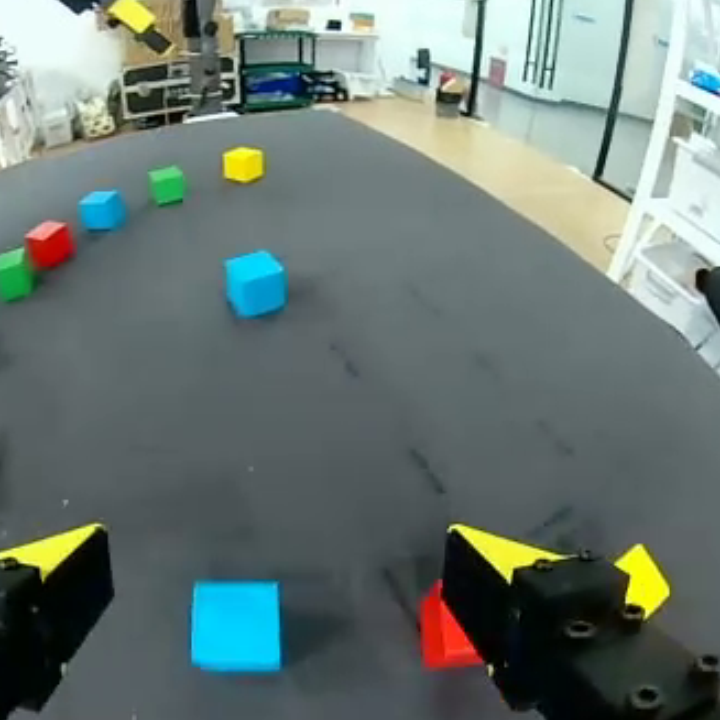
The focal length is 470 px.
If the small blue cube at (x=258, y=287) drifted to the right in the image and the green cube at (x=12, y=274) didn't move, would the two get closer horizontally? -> no
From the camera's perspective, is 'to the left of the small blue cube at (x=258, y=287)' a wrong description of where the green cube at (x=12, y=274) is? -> no
